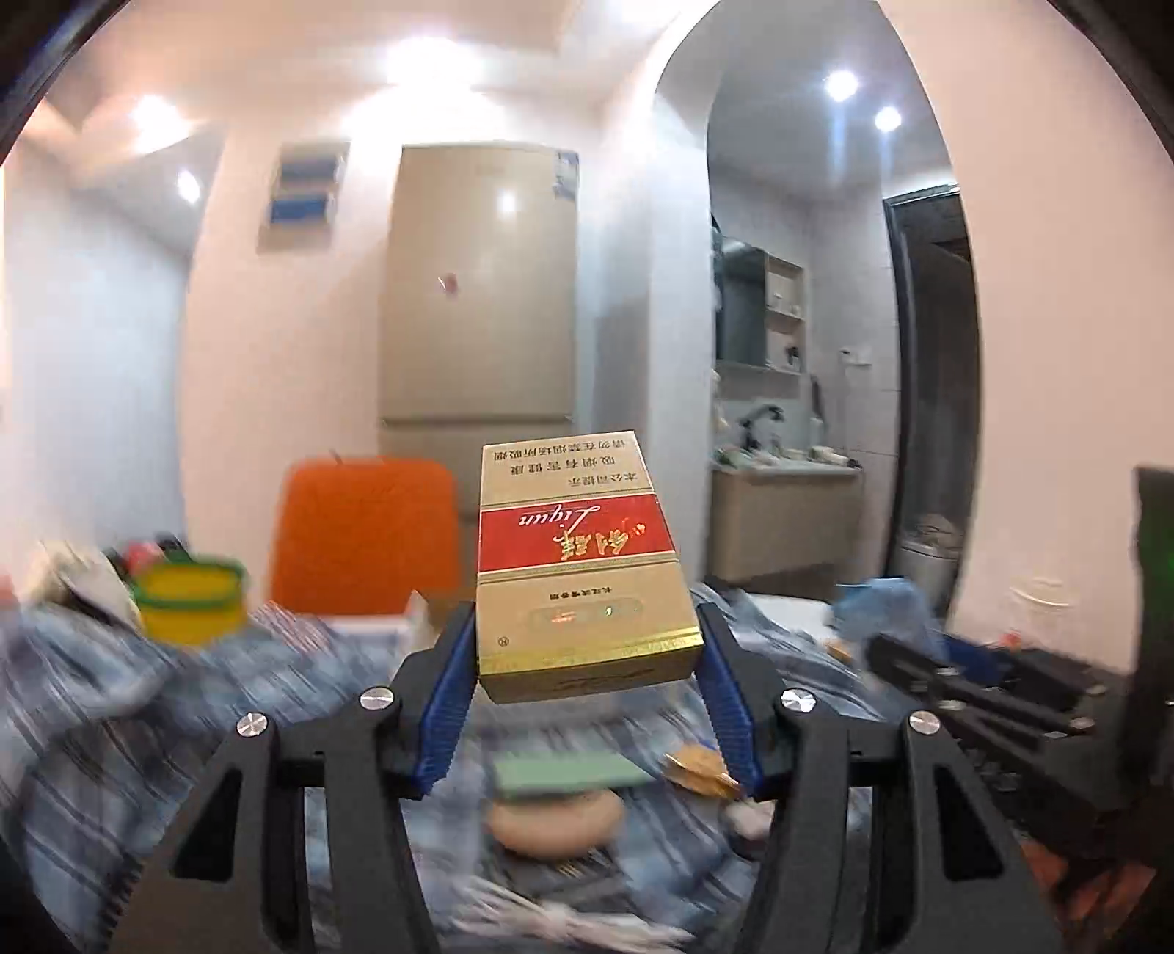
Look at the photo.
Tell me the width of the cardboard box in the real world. Approximately 5.4 cm
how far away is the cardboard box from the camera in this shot Approximately 11.2 cm
